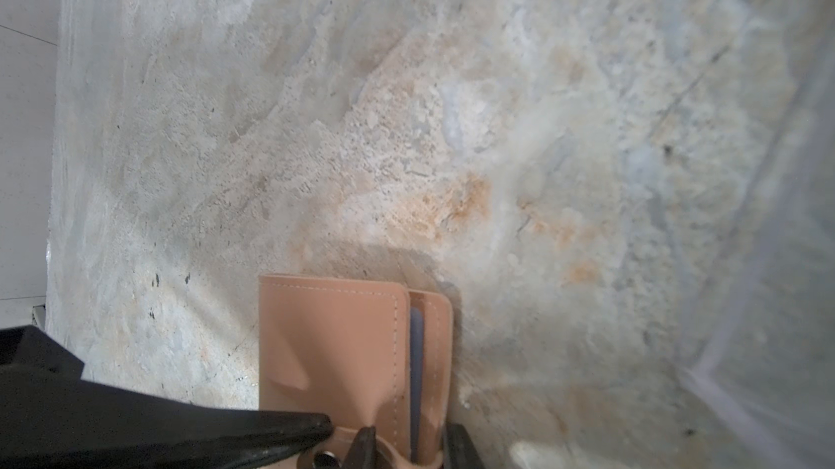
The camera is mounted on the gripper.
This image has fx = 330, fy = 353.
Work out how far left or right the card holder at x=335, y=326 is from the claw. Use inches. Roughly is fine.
1 in to the left, roughly.
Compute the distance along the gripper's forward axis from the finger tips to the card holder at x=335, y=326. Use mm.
The card holder at x=335, y=326 is 35 mm ahead.
